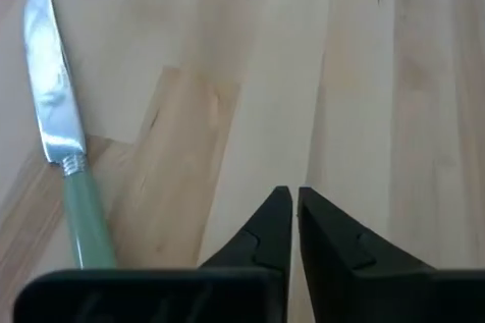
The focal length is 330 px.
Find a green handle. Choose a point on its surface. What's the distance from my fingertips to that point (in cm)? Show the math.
Where the fingertips would meet: at (295, 200), depth ≈ 11.0 cm
Green handle: at (89, 227), depth ≈ 14.0 cm
Ahead = object depth - fingertip depth = 14.0 - 11.0 = 3.0 cm
Right of the fingertips ≈ -8.5 cm
Down from the fingertips ≈ 1.7 cm
Total distance = √(ahead² + right² + down²) = √(3.0² + (-8.5)² + 1.7²) = 9.2 cm
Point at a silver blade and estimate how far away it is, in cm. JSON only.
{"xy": [56, 112], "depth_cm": 15.7}
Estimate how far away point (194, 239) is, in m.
0.150
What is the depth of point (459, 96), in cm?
21.1
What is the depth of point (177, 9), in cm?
19.6
